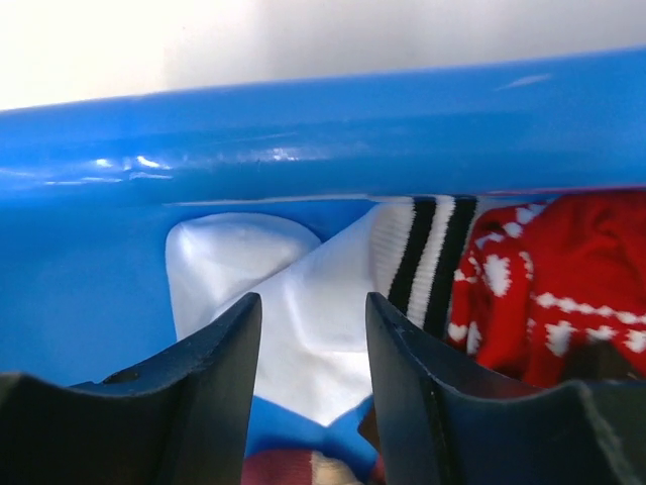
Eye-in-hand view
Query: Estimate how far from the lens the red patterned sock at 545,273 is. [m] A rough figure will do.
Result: ~0.13 m
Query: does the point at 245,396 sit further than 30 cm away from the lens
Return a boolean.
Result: false
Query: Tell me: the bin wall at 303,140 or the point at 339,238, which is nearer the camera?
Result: the bin wall at 303,140
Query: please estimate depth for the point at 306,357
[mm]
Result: ~192 mm
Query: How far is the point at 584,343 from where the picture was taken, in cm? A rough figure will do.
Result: ~13 cm
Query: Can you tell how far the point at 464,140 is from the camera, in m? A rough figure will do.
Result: ~0.06 m
